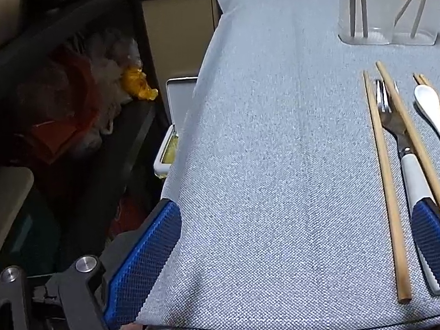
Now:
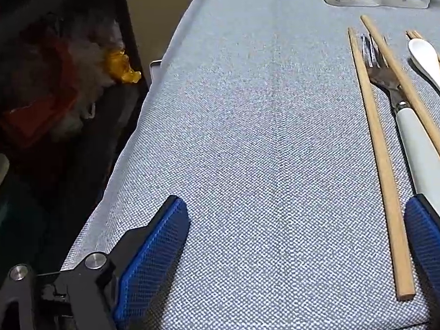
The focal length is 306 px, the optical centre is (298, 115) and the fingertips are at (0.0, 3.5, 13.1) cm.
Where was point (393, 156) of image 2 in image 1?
[398, 194]
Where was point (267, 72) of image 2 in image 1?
[294, 116]
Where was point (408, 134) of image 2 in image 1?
[409, 178]
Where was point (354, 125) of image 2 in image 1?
[367, 168]
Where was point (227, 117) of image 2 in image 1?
[263, 157]
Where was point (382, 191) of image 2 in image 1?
[390, 221]
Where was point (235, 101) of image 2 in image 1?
[269, 143]
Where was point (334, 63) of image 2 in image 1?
[351, 108]
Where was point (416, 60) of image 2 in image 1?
[420, 105]
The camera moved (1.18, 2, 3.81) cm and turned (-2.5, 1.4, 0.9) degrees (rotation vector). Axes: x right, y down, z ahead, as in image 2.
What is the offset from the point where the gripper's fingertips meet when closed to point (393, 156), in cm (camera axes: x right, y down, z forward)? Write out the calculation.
Same point in image 1: (398, 194)
Lens distortion: too large to triangulate
Depth ≈ 14.4 cm
Right of the camera ≈ 4.7 cm
Down from the camera ≈ 2.0 cm
Offset = (right, down, depth) − fingertips = (4.7, 2.0, 14.4) − (0.0, 3.5, 13.1) = (4.7, -1.5, 1.3) cm
Between the fingers? no
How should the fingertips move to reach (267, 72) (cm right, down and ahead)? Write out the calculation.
Same point in image 1: (294, 116)
Lens distortion: small
Corrected for the turn = (294, 116) rotated by (2.5, -1.4, -0.9) degrees = (286, 103)
Shift in y = 103 − 72 = 31 px
Pixels from centre = 103 − 115 = -12 px
Depth = (focal length × move down − pixels from centre × move ahead) ÷ shift = (306 × 2 − (-12) × 3.81) ÷ 31 = (612 − (-45.72)) ÷ 31 = 657.72 ÷ 31 = 21.2 cm
Right of the camera = (x − centre x) × depth ÷ focal length = (267 − 298) × 21.2 ÷ 306 = -2.1 cm
Down from the camera = (y − centre y) × depth ÷ focal length = (72 − 115) × 21.2 ÷ 306 = -3.0 cm
Offset = (right, down, depth) − fingertips = (-2.1, -3.0, 21.2) − (0.0, 3.5, 13.1) = (-2.1, -6.5, 8.1) cm
Between the fingers? no
